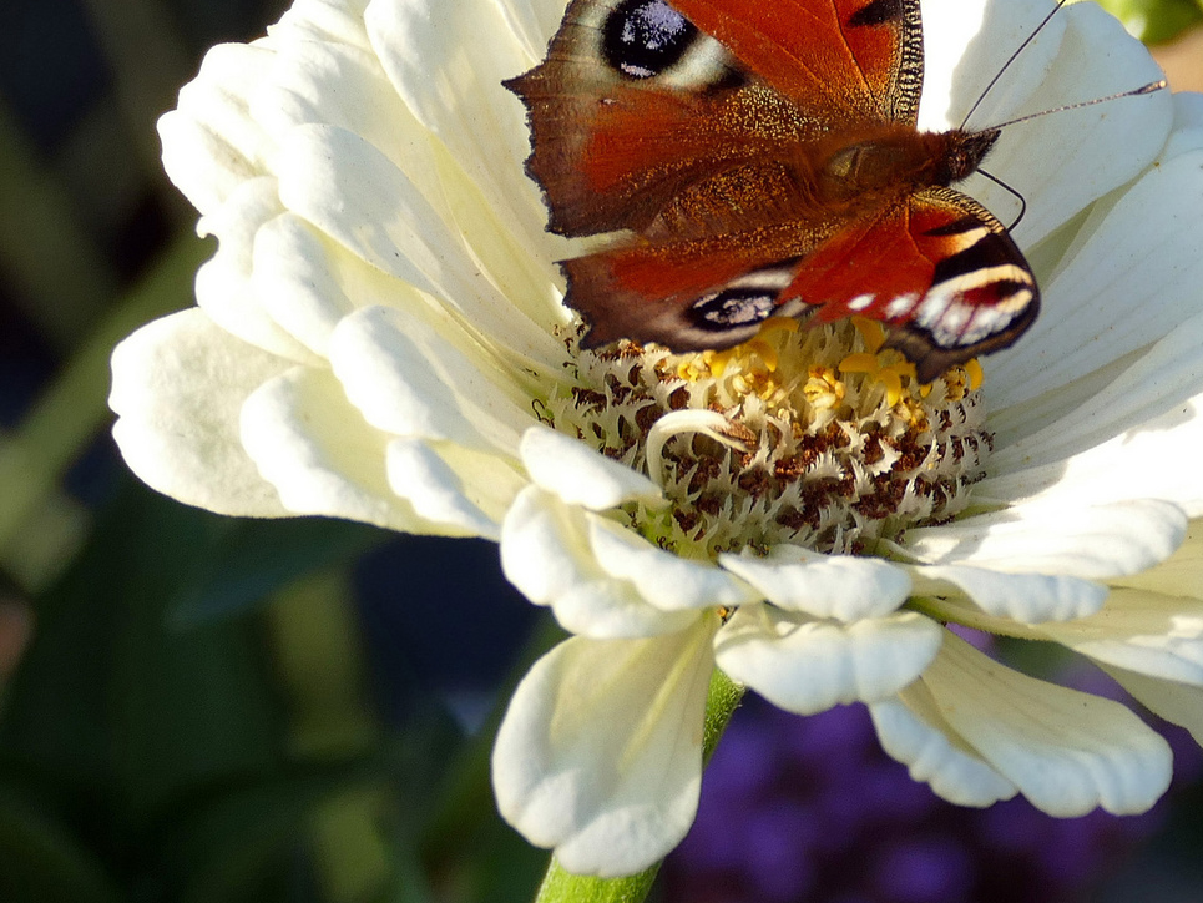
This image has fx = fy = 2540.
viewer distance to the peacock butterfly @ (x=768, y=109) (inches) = 7.5
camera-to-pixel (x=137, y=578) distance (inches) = 7.6
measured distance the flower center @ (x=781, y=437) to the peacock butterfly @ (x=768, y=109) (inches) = 1.0
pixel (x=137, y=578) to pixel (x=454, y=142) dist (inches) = 1.7
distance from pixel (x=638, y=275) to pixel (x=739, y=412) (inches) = 0.7
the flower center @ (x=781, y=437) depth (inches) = 7.1
